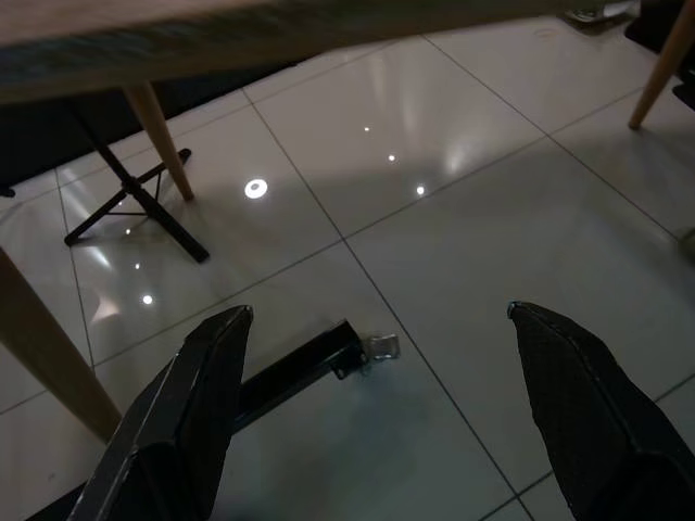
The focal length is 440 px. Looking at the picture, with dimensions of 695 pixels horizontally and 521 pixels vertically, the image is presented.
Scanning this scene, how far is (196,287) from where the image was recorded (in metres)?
0.919

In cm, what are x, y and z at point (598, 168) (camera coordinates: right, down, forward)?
(55.1, -20.1, 96.2)

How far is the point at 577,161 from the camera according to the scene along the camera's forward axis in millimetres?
979

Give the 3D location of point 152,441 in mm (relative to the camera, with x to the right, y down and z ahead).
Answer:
(-29, 27, 66)

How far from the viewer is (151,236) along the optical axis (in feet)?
3.305

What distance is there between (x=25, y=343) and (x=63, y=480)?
17.84 inches

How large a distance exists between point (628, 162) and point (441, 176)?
1.328 feet

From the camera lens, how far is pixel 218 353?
8.6 cm

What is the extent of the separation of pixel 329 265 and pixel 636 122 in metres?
0.786

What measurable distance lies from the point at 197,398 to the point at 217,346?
13 millimetres

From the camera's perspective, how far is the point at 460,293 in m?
0.854

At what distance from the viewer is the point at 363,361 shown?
769mm

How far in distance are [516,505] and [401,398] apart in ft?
0.767

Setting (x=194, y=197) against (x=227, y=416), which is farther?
(x=194, y=197)

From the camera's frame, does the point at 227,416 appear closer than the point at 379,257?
Yes

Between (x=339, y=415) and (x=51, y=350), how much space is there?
466mm

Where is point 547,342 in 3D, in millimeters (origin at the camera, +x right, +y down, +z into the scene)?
(42, 17, 93)

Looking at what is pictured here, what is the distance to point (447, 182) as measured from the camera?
991 millimetres

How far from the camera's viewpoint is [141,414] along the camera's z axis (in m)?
0.069

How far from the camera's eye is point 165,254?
3.194ft

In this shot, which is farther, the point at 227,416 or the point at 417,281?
the point at 417,281
